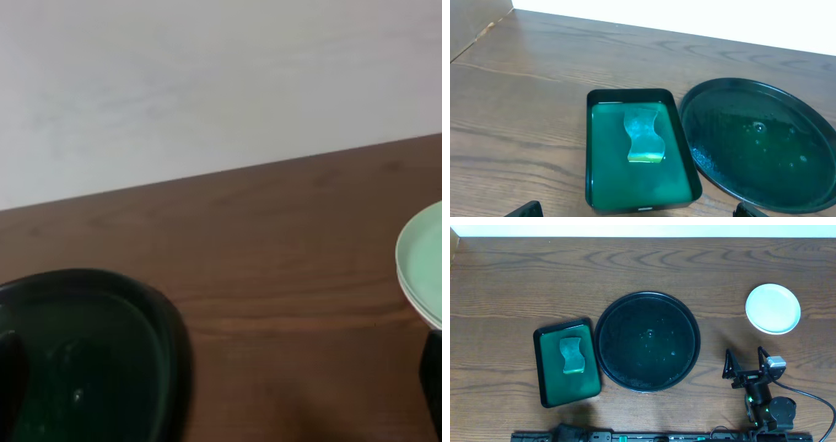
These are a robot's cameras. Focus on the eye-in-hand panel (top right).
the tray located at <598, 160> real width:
8 inches
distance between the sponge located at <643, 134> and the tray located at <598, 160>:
4 inches
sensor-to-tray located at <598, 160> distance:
17 inches
